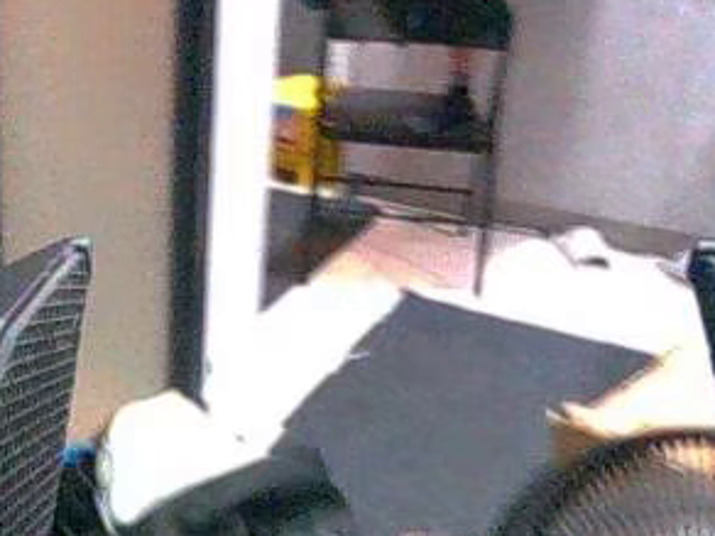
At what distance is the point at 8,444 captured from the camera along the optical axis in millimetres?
83

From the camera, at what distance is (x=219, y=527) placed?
633mm

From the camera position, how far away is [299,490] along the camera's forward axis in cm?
65.8

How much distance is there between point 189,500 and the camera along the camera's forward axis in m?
0.64

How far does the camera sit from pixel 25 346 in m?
0.09
